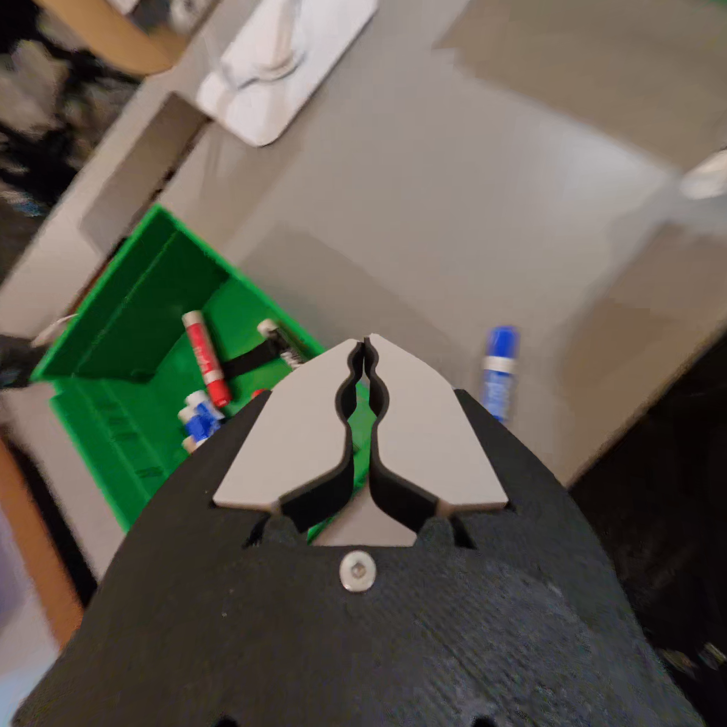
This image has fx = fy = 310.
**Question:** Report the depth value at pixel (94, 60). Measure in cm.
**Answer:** 148.4 centimetres.

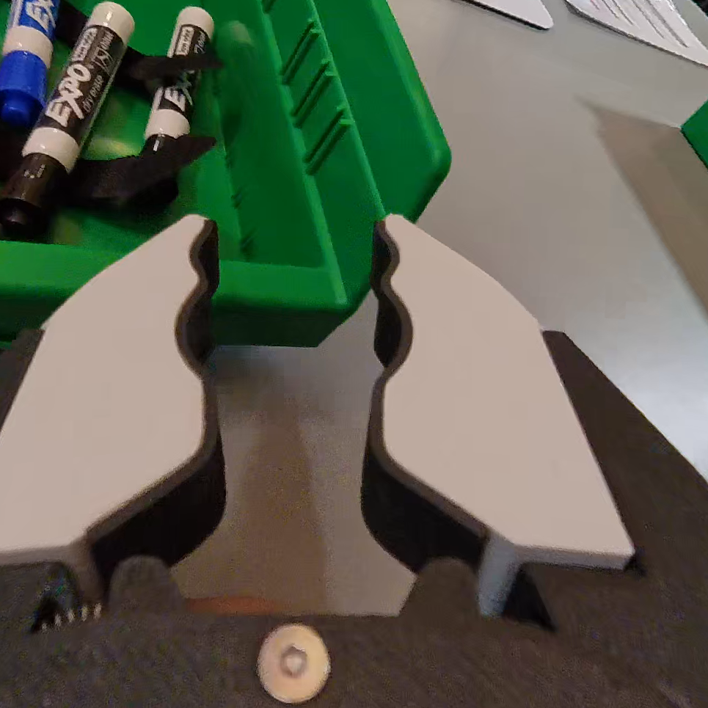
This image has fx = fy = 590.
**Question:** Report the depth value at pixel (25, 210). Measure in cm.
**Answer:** 17.4 centimetres.

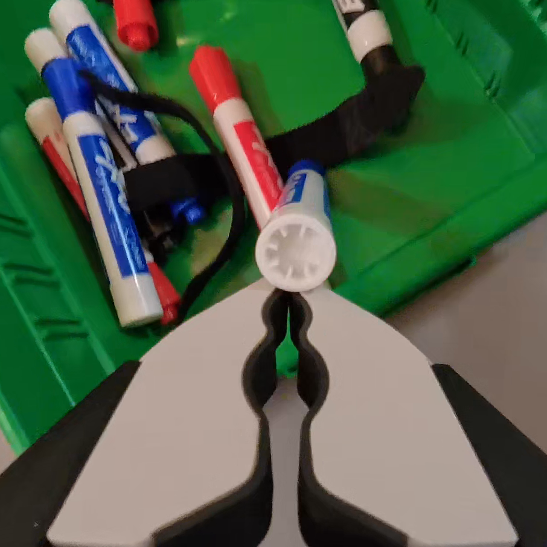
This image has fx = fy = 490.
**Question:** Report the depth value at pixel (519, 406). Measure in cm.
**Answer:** 20.1 centimetres.

